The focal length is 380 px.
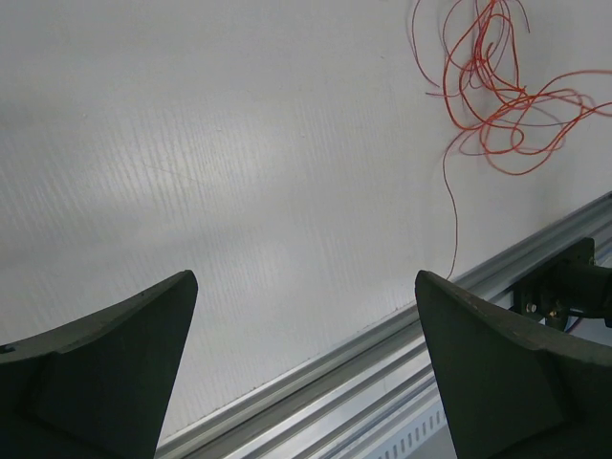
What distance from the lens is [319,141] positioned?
0.935 feet

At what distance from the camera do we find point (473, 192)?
0.395 metres

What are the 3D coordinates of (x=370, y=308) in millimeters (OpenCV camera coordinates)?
(56, 66, 339)

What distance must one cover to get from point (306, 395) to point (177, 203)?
0.193 meters

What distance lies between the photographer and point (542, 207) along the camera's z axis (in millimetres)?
476

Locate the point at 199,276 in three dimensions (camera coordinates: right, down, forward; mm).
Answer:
(-73, 28, 250)

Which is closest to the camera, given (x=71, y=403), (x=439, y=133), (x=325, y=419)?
(x=71, y=403)

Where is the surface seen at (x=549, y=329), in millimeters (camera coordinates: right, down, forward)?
(56, 22, 86)

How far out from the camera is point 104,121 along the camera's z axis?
0.208 meters

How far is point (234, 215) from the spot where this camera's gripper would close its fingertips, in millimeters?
122

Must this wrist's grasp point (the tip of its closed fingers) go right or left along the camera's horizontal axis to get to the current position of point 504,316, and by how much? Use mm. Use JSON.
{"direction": "right", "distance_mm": 52}

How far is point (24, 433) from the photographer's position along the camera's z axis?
6.4cm

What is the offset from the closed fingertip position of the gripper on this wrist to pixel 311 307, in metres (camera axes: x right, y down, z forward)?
(0.004, 0.041, 0.154)

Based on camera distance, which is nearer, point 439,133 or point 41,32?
point 41,32

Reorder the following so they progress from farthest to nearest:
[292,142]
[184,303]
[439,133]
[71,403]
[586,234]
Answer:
[586,234], [439,133], [292,142], [184,303], [71,403]

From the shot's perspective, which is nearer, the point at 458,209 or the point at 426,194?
the point at 426,194

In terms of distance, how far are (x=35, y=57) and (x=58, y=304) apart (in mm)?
130

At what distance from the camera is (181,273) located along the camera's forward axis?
13.8 centimetres

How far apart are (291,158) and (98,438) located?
0.220 m

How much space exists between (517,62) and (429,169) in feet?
0.577

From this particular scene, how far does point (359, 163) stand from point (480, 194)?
0.172m

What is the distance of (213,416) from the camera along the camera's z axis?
271mm

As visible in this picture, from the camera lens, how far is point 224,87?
0.790ft

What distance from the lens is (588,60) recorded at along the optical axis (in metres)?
0.481

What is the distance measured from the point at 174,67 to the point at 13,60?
0.078 m

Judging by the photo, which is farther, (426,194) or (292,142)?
(426,194)

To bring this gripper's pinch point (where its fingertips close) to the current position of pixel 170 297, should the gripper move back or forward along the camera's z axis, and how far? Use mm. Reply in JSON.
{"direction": "back", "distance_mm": 26}
